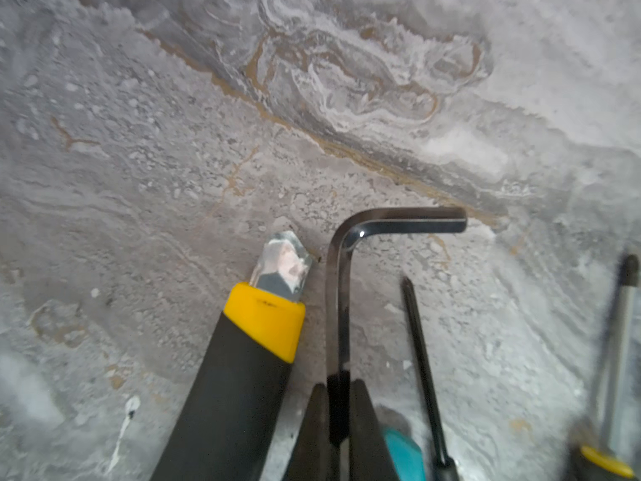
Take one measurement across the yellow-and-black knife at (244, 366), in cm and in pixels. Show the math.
Physical size ≈ 3.0 cm
Edges: (207, 350), (286, 384)
Apparent size = √((286 − 207)² + (384 − 350)²) = 86 px
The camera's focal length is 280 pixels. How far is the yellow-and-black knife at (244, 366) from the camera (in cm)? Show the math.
Depth = focal length × physical size / apparent size = 280 × 3.0 / 86 = 9.8 cm
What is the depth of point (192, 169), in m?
0.113
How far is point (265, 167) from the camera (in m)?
0.114
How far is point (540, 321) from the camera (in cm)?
11.7
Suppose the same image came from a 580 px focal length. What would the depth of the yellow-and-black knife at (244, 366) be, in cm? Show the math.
Depth = focal length × physical size / apparent size = 580 × 3.0 / 86 = 20.2 cm
